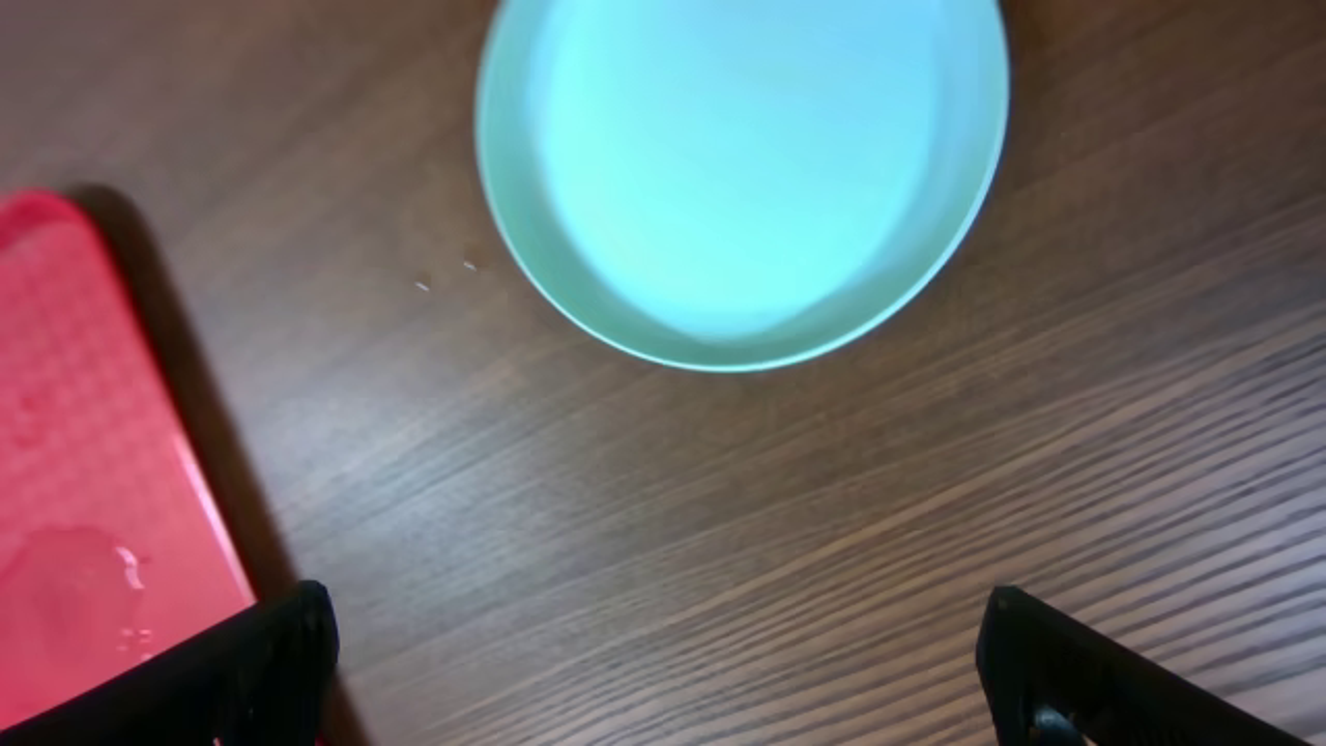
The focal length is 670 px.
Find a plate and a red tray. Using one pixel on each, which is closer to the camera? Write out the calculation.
Plate: at (738, 146), depth ≈ 25.6 cm
Red tray: at (121, 572), depth ≈ 35.2 cm
Compare the depths: 25.6 < 35.2
Closer: plate
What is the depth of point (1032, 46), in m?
0.236
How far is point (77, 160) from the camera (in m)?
0.345
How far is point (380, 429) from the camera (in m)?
0.310
